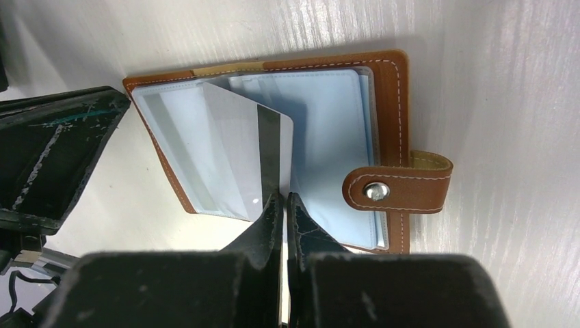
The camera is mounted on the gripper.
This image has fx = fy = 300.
Query: From the tips of the fingers, how far is it to the brown card holder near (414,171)? Roughly is fine.
Result: 63mm
